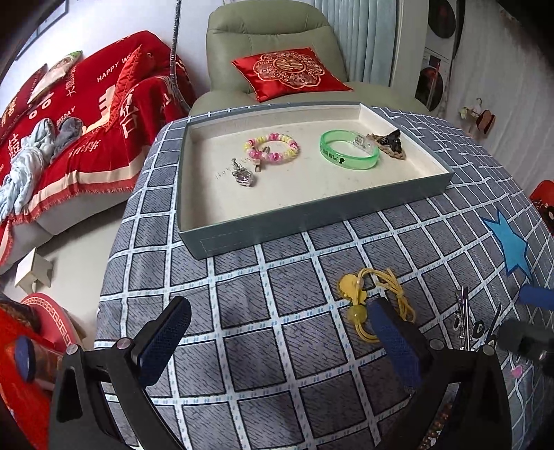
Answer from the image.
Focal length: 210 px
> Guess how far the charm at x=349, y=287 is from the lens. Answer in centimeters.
~13.8 cm.
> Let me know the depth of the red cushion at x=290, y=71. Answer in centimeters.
~69.5 cm.
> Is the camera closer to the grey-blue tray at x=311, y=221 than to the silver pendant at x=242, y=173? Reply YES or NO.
YES.
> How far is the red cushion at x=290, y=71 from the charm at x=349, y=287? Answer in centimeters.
~91.3 cm.
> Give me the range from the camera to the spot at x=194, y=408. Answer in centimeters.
~9.5 cm.
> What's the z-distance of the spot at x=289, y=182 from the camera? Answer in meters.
~0.209 m.
